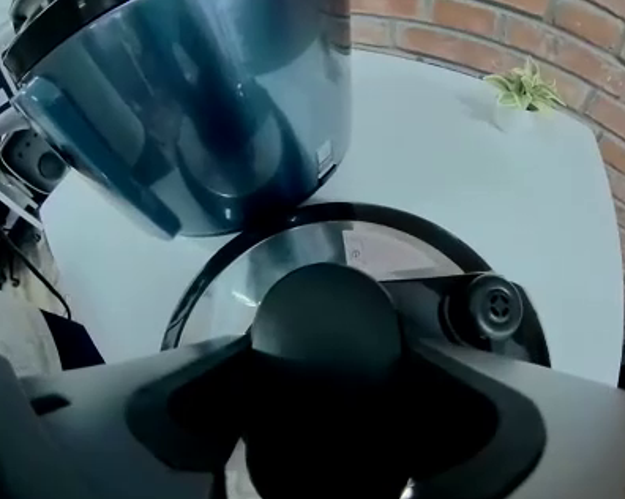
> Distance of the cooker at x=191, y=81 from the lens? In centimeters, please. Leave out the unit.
8.8
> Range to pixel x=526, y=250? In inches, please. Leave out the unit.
6.5
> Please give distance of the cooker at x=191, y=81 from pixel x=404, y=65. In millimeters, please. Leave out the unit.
396
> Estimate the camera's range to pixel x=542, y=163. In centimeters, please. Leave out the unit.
20.2
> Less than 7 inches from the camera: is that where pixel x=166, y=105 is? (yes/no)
Yes
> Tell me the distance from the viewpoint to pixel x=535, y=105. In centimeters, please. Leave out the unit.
17.1
